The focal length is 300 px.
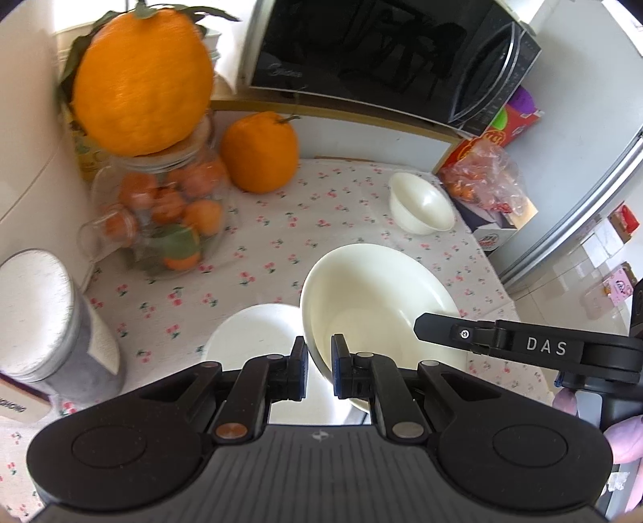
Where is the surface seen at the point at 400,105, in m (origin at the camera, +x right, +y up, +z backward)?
(0.116, 0.239, -0.366)

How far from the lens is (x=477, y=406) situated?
64 millimetres

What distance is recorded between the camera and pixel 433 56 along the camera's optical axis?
30.9 centimetres

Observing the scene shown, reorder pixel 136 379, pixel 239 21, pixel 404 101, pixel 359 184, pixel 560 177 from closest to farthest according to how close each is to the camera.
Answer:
1. pixel 136 379
2. pixel 239 21
3. pixel 404 101
4. pixel 359 184
5. pixel 560 177

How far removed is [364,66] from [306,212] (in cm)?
20.1

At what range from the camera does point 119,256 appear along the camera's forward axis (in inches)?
9.66

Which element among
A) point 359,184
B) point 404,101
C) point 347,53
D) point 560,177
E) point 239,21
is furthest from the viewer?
point 560,177

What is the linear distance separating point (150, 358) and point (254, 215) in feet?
0.624

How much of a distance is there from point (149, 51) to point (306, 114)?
310mm

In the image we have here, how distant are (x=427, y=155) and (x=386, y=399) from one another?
0.588m

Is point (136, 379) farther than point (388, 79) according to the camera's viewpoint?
No

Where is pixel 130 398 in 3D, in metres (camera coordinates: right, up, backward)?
(-0.051, -0.033, -0.063)

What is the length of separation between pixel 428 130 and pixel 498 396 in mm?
541

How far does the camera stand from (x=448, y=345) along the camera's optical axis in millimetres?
169

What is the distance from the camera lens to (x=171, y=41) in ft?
0.362

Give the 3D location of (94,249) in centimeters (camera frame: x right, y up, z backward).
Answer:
(-15.2, 1.6, -16.1)

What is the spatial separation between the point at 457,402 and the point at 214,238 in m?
0.269

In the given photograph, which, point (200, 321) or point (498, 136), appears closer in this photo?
point (200, 321)

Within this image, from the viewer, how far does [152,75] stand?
112 millimetres

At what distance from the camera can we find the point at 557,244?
670mm

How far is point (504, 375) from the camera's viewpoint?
33.8 centimetres

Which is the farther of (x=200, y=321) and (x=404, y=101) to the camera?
(x=404, y=101)

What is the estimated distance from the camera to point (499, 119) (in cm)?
48.4
